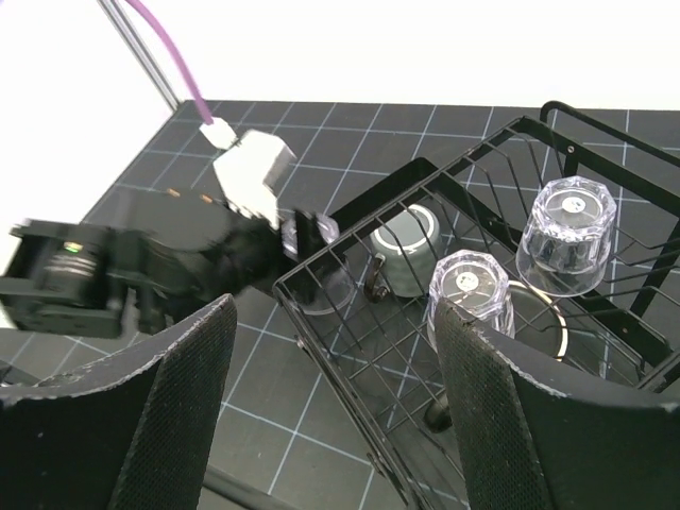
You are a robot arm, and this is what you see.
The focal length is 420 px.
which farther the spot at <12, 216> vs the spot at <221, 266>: the spot at <12, 216>
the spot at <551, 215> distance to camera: 27.9 cm
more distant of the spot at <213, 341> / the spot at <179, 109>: the spot at <179, 109>
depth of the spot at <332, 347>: 55.3 cm
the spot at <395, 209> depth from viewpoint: 34.1 cm
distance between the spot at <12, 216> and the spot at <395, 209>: 81.0 cm
